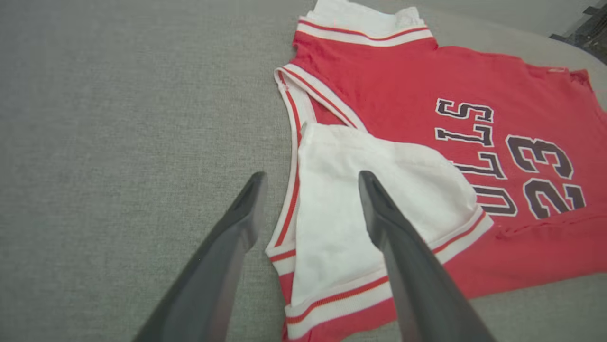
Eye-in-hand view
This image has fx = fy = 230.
Operator: Compute the depth of the spot at (55, 276) in camera coordinates.
Robot: Approx. 12.4 cm
Operator: How far is the spot at (126, 116) from where the picture was taken?
Robot: Approx. 17.1 cm
Operator: How much distance separates the camera from the spot at (141, 198)?
Robot: Approx. 14.9 cm
